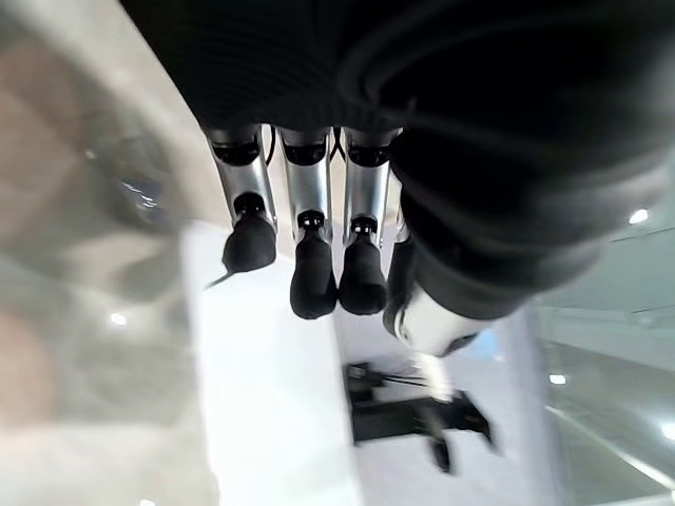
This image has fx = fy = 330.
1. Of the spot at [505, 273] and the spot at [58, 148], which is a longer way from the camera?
the spot at [58, 148]
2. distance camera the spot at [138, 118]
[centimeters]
19 cm
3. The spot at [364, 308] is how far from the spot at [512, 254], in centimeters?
6 cm
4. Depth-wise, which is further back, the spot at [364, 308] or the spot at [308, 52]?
the spot at [364, 308]
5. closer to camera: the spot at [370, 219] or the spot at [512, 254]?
the spot at [512, 254]
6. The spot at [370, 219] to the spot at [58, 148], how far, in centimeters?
16 cm
